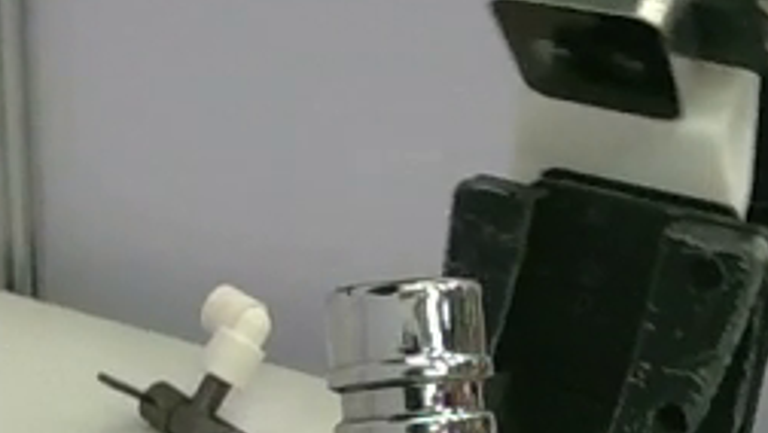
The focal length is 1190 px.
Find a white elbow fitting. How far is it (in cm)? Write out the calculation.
Position in the image: (233, 315)
Edge pixels: (236, 291), (236, 385)
Span in pixels = 385 - 291 = 94 px
Actual span ≈ 6.3 cm
Distance = focal length * actual span / span in pixels = 1190 * 6.3 / 94 = 79.8 cm
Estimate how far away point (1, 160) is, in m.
0.970
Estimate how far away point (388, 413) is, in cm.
11.0
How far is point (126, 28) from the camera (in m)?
0.905
